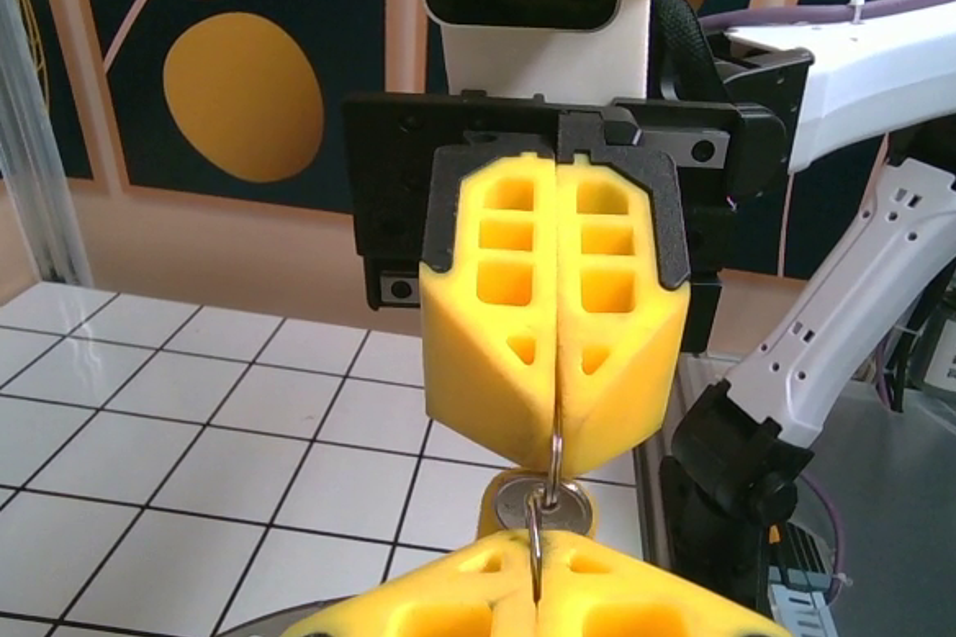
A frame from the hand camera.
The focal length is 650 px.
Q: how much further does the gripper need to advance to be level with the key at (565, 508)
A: 0.017 m more.
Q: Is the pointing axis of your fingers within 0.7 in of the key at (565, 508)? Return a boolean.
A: True
